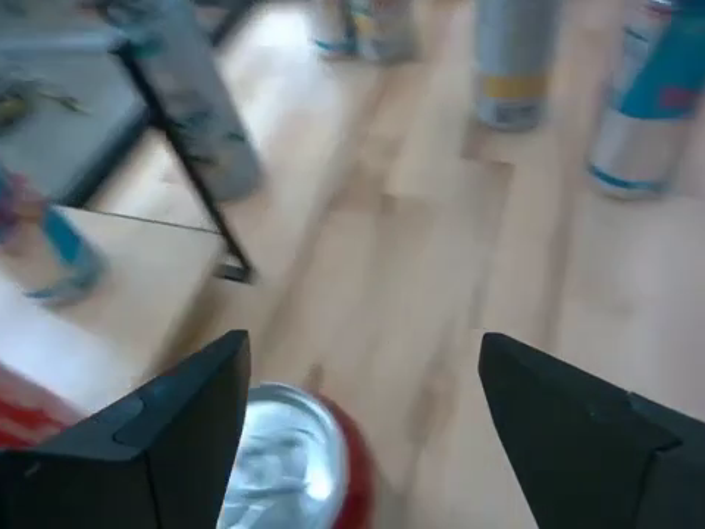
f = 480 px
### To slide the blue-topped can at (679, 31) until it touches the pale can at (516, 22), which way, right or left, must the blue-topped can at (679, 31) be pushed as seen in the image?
Left

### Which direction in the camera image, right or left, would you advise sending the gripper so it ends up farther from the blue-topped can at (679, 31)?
Left

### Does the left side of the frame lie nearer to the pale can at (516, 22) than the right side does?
No

